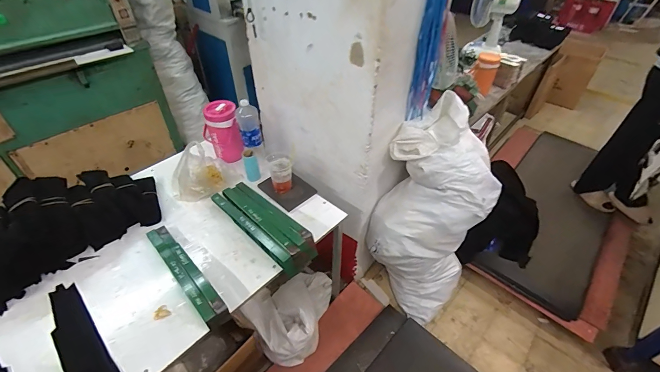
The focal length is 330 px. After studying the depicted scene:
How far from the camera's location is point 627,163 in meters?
1.84

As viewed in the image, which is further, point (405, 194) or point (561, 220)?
point (561, 220)

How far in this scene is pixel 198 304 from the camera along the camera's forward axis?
908 mm

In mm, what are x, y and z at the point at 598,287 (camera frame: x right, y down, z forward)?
(1319, 496, 1615)

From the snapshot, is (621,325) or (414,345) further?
(621,325)

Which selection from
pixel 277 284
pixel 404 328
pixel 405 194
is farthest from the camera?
pixel 277 284

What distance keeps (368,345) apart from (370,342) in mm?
17

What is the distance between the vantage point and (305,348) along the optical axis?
132.6 centimetres

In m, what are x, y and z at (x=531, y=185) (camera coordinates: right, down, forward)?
(1.337, -0.002, 2.178)

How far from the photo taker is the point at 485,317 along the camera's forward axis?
5.605 feet

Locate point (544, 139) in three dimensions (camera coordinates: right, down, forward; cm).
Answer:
(161.4, -34.6, 247.5)

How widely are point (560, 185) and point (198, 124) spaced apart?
99.75 inches

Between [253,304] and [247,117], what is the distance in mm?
877

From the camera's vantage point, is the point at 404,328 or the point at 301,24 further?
the point at 404,328

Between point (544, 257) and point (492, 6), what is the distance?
4.934 feet

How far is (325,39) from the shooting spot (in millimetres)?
1049

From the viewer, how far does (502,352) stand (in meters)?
1.60

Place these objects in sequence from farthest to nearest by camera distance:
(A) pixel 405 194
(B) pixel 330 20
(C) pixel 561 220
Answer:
(C) pixel 561 220, (A) pixel 405 194, (B) pixel 330 20

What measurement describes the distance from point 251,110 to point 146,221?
57.7 centimetres

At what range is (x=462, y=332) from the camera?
1648 mm

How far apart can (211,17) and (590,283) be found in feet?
9.08

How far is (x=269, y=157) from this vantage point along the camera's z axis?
50.86 inches

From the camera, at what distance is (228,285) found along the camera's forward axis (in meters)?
1.08
